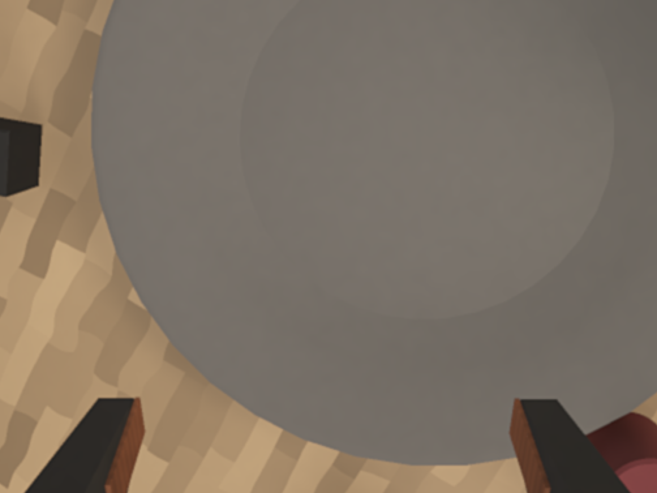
Operator: Find the distance between the cylinder near 649,470 and the spot at pixel 97,245. Use a full sentence.
Robot: The segment joining the cylinder near 649,470 and the spot at pixel 97,245 has a length of 215 millimetres.
Operator: Compute the depth of the cylinder near 649,470 in camera coordinates. Use a full sentence.
Robot: From where the picture was taken, the cylinder near 649,470 is about 239 millimetres away.
Operator: How far off is the plate near 442,137 from whoever took this picture? Use a full sentence.
Robot: From where the picture was taken, the plate near 442,137 is about 250 millimetres away.
Operator: Please tell me the depth of the spot at pixel 110,221 as seen from the camera. Use a full sentence.
Robot: The estimated depth of the spot at pixel 110,221 from the camera is 253 millimetres.
Operator: How long would a straight line from the plate near 442,137 to the spot at pixel 110,221 be? Use a full sentence.
Robot: Measured in 3D, the distance from the plate near 442,137 to the spot at pixel 110,221 is 122 millimetres.
Operator: Say the depth of the spot at pixel 97,245. Use a full sentence.
Robot: By my estimate, the spot at pixel 97,245 is 282 millimetres from the camera.
Operator: Please report the distance between the lens and the spot at pixel 17,129. Use a full sentence.
Robot: The distance between the camera and the spot at pixel 17,129 comes out to 254 millimetres.
